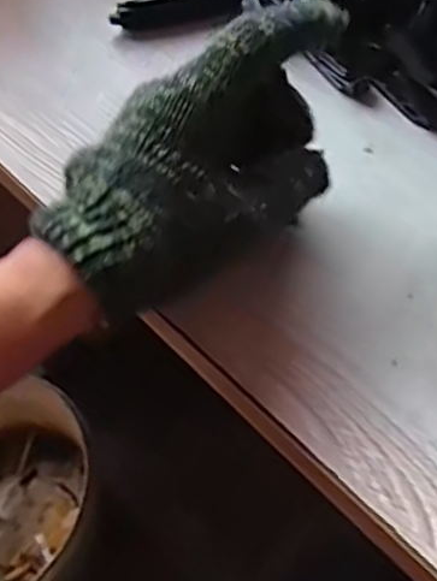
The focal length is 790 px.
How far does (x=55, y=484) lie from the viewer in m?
1.025

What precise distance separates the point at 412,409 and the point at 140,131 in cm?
17.1

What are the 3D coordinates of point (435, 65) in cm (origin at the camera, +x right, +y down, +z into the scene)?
(12.0, -12.4, 42.4)

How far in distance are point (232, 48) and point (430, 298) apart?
0.157 metres

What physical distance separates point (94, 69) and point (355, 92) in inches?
6.32

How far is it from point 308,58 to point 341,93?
29mm

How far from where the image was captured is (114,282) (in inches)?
12.39

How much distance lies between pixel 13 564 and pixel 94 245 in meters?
0.779

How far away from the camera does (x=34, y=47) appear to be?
0.493 meters

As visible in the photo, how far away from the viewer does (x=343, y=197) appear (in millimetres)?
405

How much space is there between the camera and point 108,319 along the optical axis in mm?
333

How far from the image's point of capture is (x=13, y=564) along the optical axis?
38.89 inches

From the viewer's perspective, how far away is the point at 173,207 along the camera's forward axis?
31.3 centimetres

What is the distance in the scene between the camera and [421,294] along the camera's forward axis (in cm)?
38.6

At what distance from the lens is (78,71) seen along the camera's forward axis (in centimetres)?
48.1

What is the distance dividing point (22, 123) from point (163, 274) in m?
0.191

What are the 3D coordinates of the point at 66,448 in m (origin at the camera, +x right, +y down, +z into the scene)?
(-0.198, 0.204, 1.086)

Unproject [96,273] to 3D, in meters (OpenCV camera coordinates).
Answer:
(-0.046, -0.007, 0.307)
